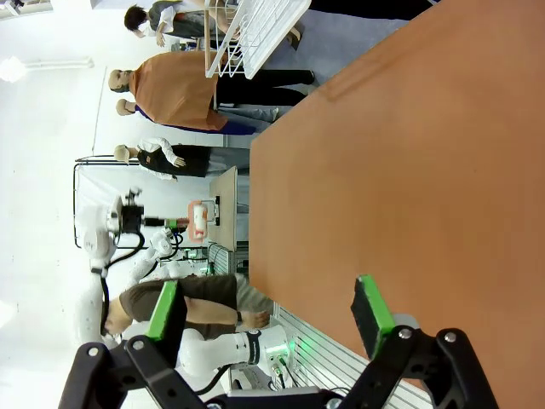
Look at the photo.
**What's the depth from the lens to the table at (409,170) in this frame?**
Estimated at 45.4 cm.

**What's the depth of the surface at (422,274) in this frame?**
Estimated at 42.1 cm.

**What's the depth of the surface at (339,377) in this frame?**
Estimated at 74.5 cm.

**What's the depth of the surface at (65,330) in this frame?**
Estimated at 266.9 cm.

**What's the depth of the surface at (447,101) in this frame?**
Estimated at 37.4 cm.

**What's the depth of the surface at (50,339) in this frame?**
Estimated at 258.6 cm.

